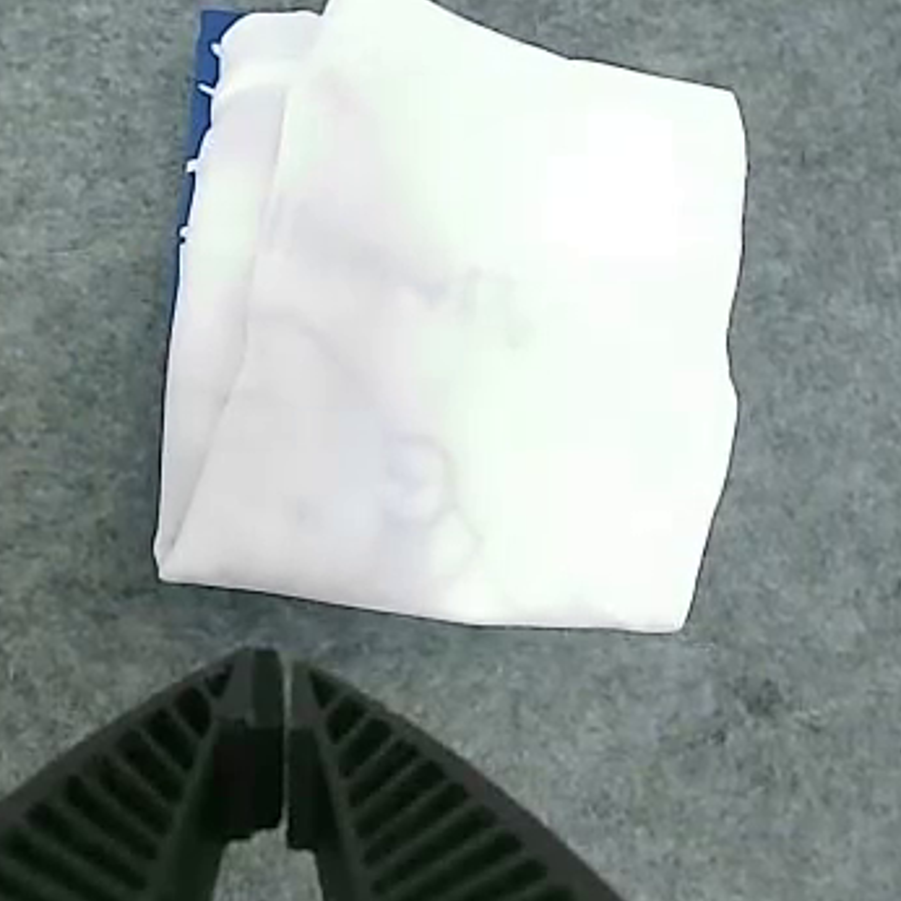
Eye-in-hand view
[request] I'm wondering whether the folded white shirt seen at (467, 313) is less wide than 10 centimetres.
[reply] No
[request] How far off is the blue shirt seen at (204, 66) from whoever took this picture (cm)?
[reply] Roughly 34.7 centimetres
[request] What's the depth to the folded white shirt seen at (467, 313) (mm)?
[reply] Roughly 302 millimetres
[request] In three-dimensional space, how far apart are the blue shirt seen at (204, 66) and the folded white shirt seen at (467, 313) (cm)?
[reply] Roughly 11.7 centimetres
